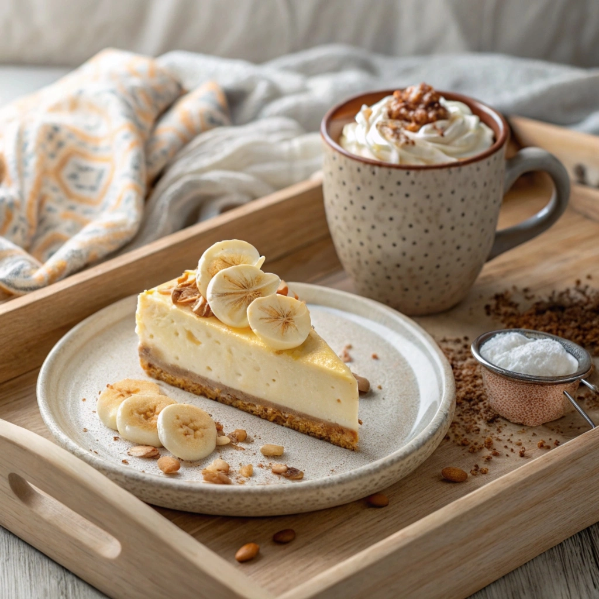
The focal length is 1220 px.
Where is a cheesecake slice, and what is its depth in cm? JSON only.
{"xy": [247, 368], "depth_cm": 55.7}
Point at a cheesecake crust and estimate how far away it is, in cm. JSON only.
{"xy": [247, 401], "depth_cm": 56.2}
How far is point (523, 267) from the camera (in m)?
0.674
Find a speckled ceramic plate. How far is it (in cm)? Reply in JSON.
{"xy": [324, 466], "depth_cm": 52.3}
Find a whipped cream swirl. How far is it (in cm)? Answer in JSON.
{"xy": [420, 141], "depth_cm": 58.4}
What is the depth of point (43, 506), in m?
0.501
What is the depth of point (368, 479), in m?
0.496
